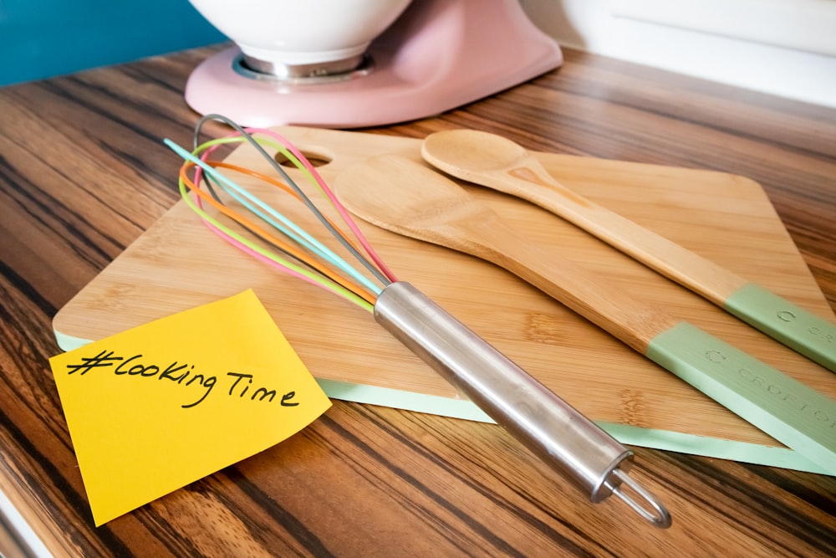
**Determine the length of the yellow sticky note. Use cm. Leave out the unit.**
7.3

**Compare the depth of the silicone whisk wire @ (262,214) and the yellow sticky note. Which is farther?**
silicone whisk wire

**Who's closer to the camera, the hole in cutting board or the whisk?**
whisk

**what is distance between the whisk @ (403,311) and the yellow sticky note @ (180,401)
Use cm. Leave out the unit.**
7.3

